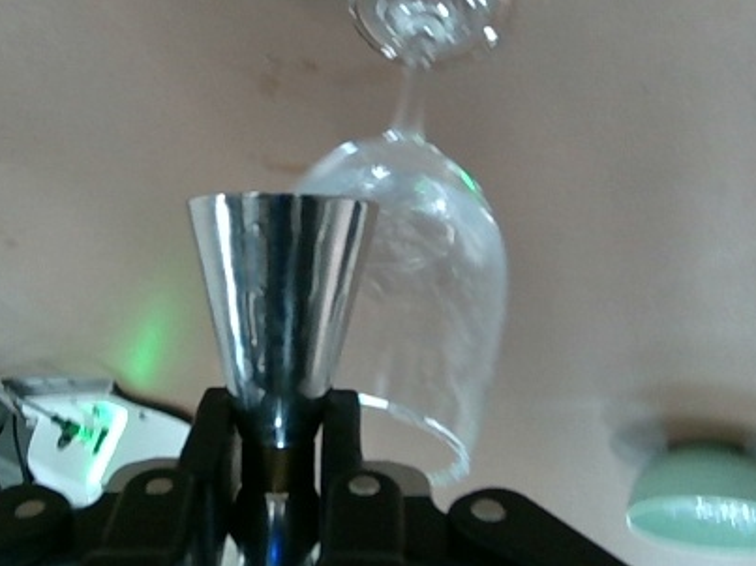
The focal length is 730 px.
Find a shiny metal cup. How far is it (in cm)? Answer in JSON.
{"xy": [284, 253], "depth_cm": 13.7}
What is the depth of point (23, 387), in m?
0.81
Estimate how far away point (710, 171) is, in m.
0.36
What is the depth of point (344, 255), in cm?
14.2
